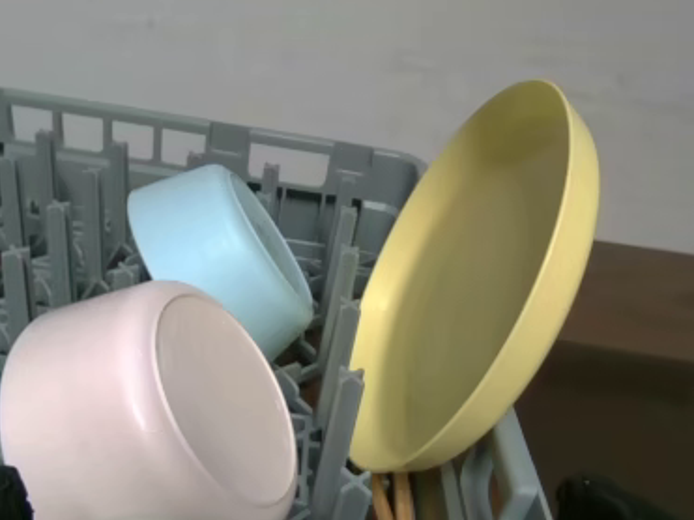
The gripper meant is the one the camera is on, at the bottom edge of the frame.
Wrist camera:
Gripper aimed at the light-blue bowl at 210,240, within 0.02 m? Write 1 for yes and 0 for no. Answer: 0
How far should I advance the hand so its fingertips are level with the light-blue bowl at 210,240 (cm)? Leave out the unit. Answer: 18.7
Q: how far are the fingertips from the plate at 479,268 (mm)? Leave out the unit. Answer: 216
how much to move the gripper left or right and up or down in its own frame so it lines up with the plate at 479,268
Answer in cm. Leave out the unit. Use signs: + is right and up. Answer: (9.1, -4.5)
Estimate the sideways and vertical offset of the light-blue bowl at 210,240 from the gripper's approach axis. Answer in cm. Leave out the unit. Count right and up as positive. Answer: (-3.5, -3.0)
